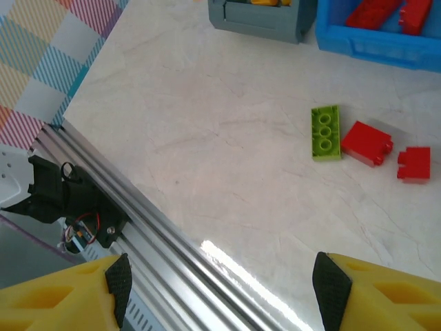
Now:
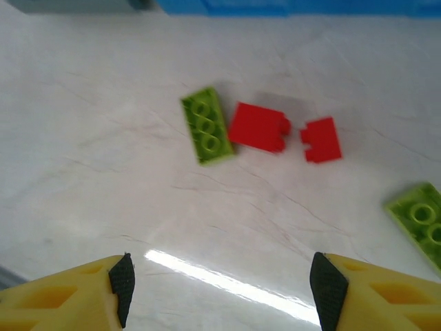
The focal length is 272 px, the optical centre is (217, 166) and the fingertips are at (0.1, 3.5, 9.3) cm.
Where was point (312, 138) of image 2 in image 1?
[408, 160]
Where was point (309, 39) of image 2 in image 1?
[427, 90]
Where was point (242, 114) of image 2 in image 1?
[357, 129]
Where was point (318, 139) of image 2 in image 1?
[413, 162]
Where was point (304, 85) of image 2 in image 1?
[413, 122]
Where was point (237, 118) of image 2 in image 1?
[352, 131]
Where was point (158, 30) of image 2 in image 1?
[307, 58]
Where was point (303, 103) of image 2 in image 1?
[407, 135]
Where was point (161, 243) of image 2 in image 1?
[261, 207]
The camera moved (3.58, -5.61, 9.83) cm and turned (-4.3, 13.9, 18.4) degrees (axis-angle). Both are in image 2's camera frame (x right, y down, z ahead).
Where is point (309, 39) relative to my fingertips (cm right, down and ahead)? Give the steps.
Match in image 1: (427, 90)
Lens distortion: small
Without the rotation = (427, 90) rotated by (4.3, -13.9, -18.4) degrees = (310, 32)
Shift in y = 32 − 39 = -7 px, too small to triangulate
Depth ≈ 23.1 cm
Right of the camera = (x − centre x) × depth / focal length = (309 − 217) × 23.1 / 272 = 7.8 cm
Down from the camera = (y − centre y) × depth / focal length = (39 − 166) × 23.1 / 272 = -10.8 cm
From the fingertips = (right, down, depth) − fingertips = (7.8, -10.8, 23.1) − (0.1, 3.5, 9.3) = (7.7, -14.3, 13.8) cm
Would closing now pinch that exact spot? no
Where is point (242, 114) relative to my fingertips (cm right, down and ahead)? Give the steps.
Match in image 1: (357, 129)
Lens distortion: small
Without the rotation = (357, 129) rotated by (4.3, -13.9, -18.4) degrees = (264, 82)
Shift in y = 82 − 114 = -32 px
Pixels from centre = 82 − 166 = -84 px
Depth = (focal length × move down − pixels from centre × move ahead) / shift = (272 × (-5.61) − (-84) × 9.83) / (-32) = (-1525.92 − (-825.72)) / (-32) = -700.2 / (-32) = 21.9 cm
Right of the camera = (x − centre x) × depth / focal length = (242 − 217) × 21.9 / 272 = 2.0 cm
Down from the camera = (y − centre y) × depth / focal length = (114 − 166) × 21.9 / 272 = -4.2 cm
From the fingertips = (right, down, depth) − fingertips = (2.0, -4.2, 21.9) − (0.1, 3.5, 9.3) = (1.9, -7.7, 12.6) cm
Would closing now pinch that exact spot? no
